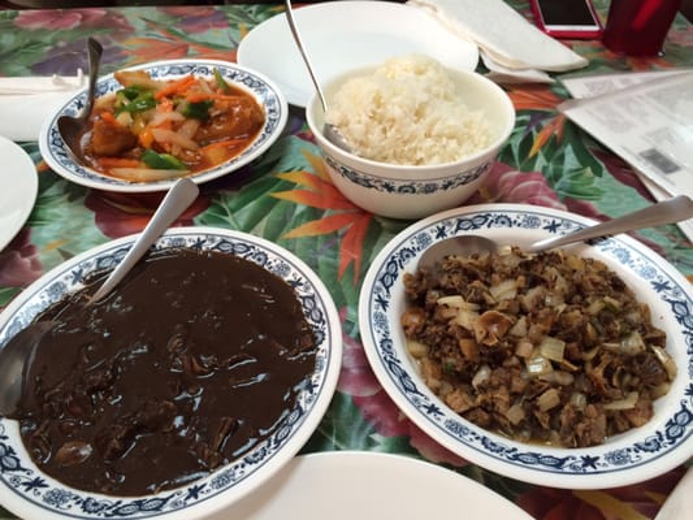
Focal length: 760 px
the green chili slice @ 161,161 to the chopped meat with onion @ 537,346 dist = 39 cm
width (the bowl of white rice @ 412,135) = 18 cm
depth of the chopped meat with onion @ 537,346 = 56 cm
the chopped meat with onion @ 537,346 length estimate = 20 cm
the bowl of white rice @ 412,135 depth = 67 cm
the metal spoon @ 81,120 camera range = 77 cm
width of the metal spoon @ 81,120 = 4 cm
